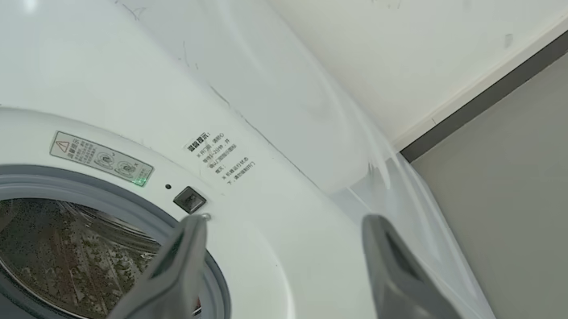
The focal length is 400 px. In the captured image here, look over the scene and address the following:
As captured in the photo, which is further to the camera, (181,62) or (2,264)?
(2,264)

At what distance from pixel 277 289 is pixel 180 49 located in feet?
0.84

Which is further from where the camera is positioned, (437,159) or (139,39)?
(437,159)

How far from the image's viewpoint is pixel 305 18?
0.86m

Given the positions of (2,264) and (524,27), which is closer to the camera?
(2,264)

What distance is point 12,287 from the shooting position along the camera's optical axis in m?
0.52

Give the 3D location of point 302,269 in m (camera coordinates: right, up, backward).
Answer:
(0.017, -0.105, -0.374)

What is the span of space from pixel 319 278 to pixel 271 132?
15.4 cm

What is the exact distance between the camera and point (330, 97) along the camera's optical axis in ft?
2.11

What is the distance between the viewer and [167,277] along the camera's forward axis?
0.09m

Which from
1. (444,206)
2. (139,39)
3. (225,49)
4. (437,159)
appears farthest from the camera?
(437,159)

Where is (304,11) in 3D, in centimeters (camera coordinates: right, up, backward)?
(4.0, 30.2, -85.4)

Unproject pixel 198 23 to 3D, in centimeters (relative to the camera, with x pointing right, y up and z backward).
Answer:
(-7.5, 11.8, -36.0)

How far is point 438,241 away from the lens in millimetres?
602

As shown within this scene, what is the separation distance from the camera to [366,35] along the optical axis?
0.87 metres

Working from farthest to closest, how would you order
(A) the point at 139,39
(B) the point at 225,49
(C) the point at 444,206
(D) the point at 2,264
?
(C) the point at 444,206 → (D) the point at 2,264 → (B) the point at 225,49 → (A) the point at 139,39

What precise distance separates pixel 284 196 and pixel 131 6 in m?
0.18

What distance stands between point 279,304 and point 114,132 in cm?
24.8

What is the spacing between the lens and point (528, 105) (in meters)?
0.85

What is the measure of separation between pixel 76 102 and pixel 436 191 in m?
0.77

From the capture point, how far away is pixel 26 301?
53.1 centimetres

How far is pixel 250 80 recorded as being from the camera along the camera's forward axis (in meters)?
0.37

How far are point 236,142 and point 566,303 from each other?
525mm
